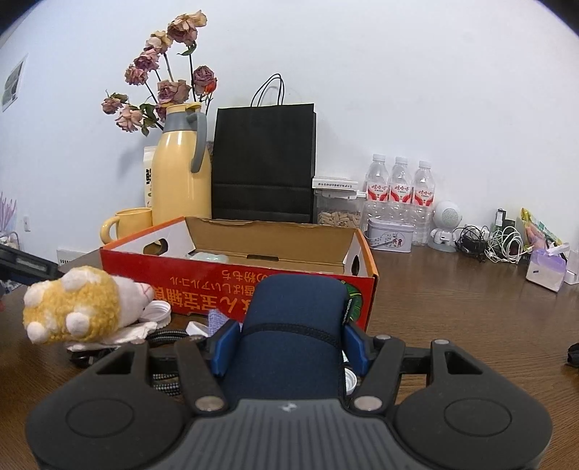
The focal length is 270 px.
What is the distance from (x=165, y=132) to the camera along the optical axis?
0.493m

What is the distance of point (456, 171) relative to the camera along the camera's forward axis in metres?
0.623

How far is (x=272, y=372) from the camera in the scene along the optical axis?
9.2 cm

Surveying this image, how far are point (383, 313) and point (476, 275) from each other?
0.306 m

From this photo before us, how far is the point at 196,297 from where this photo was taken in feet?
0.894

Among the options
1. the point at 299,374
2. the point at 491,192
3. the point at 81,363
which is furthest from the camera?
the point at 491,192

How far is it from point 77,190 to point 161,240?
859mm

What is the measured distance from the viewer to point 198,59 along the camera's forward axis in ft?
2.076

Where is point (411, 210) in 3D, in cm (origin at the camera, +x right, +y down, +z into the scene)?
(31.0, -13.0, 63.1)

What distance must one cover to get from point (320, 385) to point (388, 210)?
627 mm

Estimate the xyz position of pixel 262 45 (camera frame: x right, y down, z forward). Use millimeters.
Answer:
(-81, -630, 596)

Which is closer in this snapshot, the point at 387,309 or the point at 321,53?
the point at 387,309

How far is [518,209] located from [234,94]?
93.5 centimetres

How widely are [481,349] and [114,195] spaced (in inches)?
43.44

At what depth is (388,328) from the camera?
0.935 ft

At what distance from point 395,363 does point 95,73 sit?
1.313 metres

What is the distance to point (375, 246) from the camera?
0.591 meters

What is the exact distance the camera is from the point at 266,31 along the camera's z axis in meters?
0.578

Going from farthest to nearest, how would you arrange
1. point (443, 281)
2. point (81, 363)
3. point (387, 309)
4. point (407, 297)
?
1. point (443, 281)
2. point (407, 297)
3. point (387, 309)
4. point (81, 363)

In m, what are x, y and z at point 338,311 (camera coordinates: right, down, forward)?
(0.023, 0.024, 0.124)

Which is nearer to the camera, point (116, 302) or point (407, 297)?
point (116, 302)

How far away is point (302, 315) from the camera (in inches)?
4.59

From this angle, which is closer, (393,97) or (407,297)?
(407,297)
